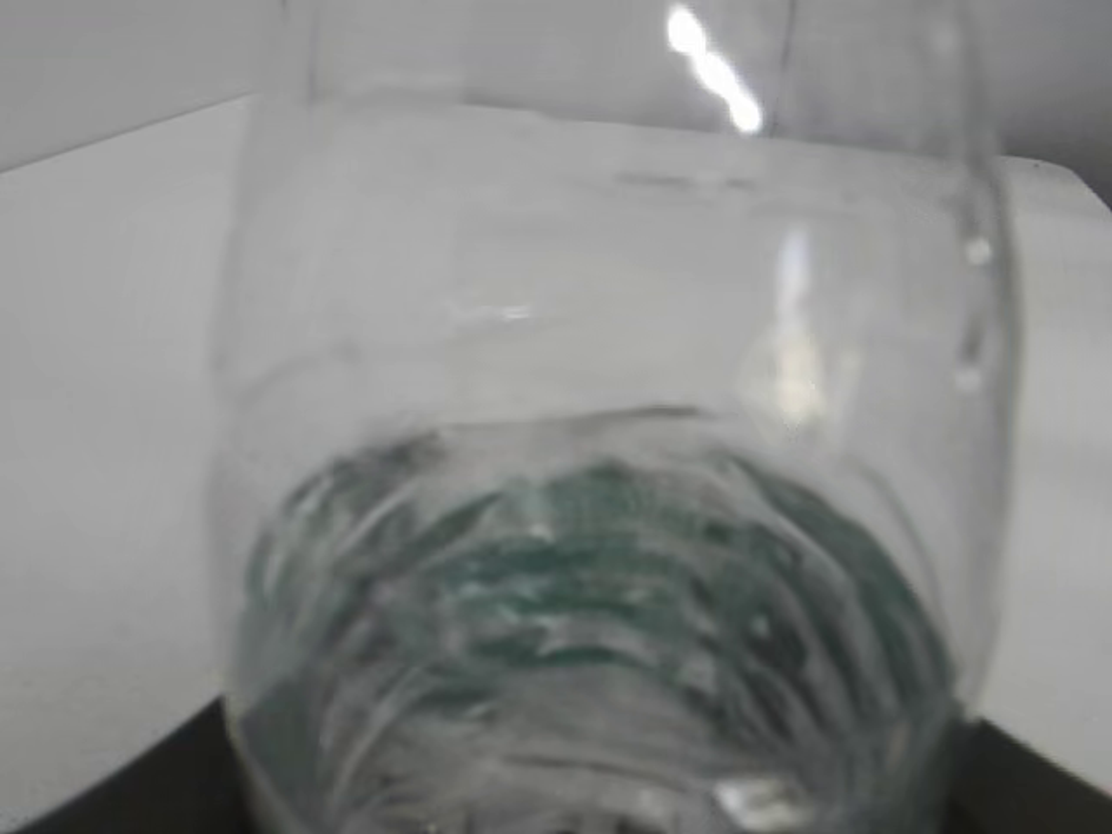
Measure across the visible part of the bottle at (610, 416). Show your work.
True span ≈ 28.0 cm
Endpoints: (226, 416), (1010, 416)
Span in pixels = 1010 - 226 = 784 px
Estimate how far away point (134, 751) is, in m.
0.163
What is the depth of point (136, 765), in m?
0.076
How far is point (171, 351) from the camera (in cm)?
30.1
